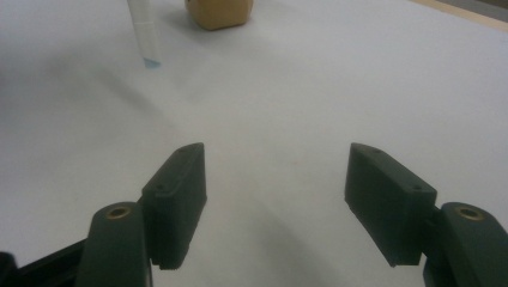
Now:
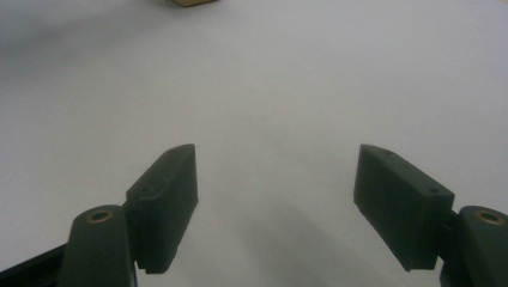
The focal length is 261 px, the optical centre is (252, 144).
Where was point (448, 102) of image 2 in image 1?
[486, 154]
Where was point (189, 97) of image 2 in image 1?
[217, 135]
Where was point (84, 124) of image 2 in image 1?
[108, 161]
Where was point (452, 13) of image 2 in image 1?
[483, 52]
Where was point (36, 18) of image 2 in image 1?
[59, 37]
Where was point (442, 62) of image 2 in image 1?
[477, 107]
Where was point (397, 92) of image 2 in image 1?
[431, 140]
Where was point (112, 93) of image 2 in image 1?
[136, 126]
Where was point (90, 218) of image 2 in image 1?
on the gripper
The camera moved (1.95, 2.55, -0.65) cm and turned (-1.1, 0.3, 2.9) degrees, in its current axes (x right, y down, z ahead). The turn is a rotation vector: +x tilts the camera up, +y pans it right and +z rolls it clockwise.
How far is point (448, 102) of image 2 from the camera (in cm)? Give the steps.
In image 1: (486, 154)
Lens distortion: small
Without the rotation = (486, 154) rotated by (1.1, -0.3, -2.9) degrees = (484, 137)
Disparity in x = 484 - 448 = 36 px
Pixels from centre = 484 - 252 = 232 px
Depth = (focal length * move right - pixels from centre * move ahead) / disparity = (261 * 1.95 - 232 * (-0.65)) / 36 = (508.95 - (-150.8)) / 36 = 659.75 / 36 = 18.3 cm
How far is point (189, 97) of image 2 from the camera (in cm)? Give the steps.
In image 1: (217, 135)
Lens distortion: small
Without the rotation = (217, 135) rotated by (1.1, -0.3, -2.9) degrees = (215, 132)
Disparity in y = 132 - 97 = 35 px
Pixels from centre = 132 - 144 = -12 px
Depth = (focal length * move down - pixels from centre * move ahead) / disparity = (261 * 2.55 - (-12) * (-0.65)) / 35 = (665.55 - 7.8) / 35 = 657.75 / 35 = 18.8 cm
